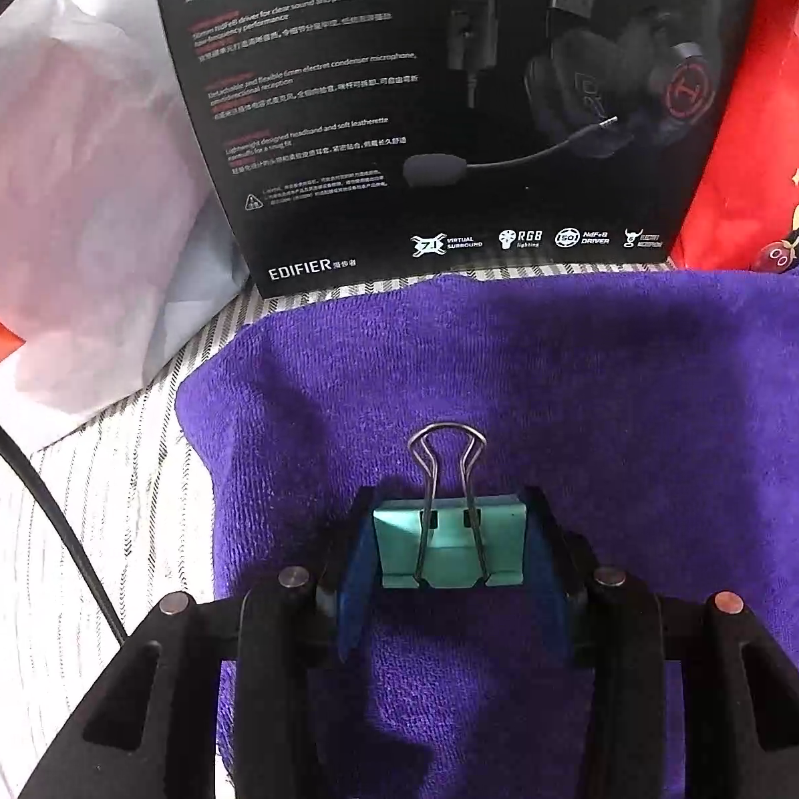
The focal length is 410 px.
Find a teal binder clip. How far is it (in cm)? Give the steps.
Position in the image: (465, 541)
Edges: (379, 505), (525, 505)
Apparent span = 525 - 379 = 146 px
Physical span ≈ 4.0 cm
Depth = focal length * physical span / apparent span = 410 * 4.0 / 146 = 11.2 cm
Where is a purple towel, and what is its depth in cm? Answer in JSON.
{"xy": [677, 414], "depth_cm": 14.0}
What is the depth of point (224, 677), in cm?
7.0
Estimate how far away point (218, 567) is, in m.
0.088
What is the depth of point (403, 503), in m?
0.110
